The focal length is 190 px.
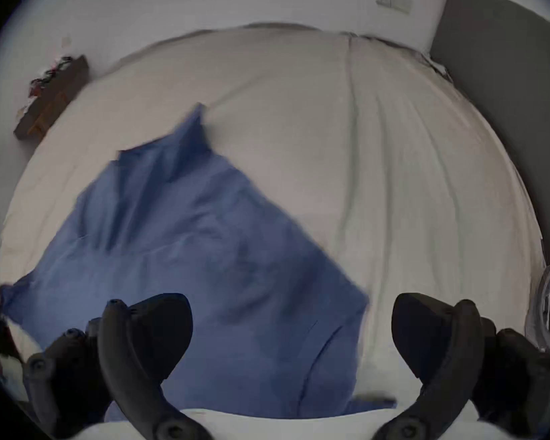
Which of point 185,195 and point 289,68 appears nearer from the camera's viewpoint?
point 185,195

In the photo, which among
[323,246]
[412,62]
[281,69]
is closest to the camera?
[323,246]

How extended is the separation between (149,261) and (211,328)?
9.7 centimetres

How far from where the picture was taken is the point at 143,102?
0.32 metres

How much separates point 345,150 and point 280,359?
0.796ft

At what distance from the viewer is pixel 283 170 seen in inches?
8.40

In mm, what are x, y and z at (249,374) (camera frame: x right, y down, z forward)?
(-25, 133, 129)

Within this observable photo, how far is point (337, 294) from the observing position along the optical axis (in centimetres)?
15.5

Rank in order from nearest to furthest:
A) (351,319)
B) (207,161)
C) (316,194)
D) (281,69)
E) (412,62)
1. (351,319)
2. (316,194)
3. (207,161)
4. (281,69)
5. (412,62)

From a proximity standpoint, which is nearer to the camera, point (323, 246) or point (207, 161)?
point (323, 246)

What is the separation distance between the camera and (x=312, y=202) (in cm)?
19.4

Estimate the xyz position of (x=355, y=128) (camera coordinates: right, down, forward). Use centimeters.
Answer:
(11.7, -13.3, 24.1)

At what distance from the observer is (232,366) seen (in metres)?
0.13

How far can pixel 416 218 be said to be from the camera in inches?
7.09

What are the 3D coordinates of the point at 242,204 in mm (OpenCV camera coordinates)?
(-34, -16, 197)

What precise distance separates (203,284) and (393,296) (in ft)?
0.59

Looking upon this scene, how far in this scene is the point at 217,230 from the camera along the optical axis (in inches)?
7.38

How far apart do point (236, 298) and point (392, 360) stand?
0.16 meters

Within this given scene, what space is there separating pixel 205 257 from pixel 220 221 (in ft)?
0.13

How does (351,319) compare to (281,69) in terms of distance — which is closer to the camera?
(351,319)

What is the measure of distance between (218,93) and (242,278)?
327mm

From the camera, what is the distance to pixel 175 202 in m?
0.20

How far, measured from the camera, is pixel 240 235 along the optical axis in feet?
0.60
